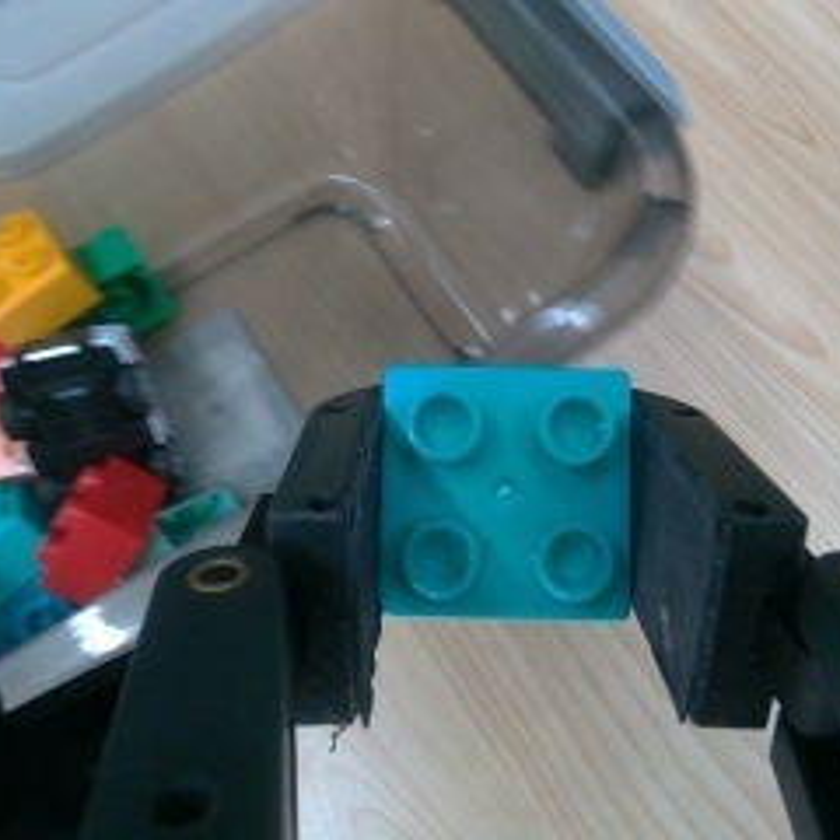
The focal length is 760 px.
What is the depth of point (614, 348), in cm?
28.1
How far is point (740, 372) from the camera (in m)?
0.28
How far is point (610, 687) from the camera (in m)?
0.25
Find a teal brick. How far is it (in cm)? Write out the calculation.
Location: (505, 477)
Edges: (504, 369), (504, 617)
Size in the image = 617 − 369 = 248 px
Physical size ≈ 3.3 cm
Depth = focal length × physical size ÷ size in the image = 760 × 3.3 ÷ 248 = 10.1 cm
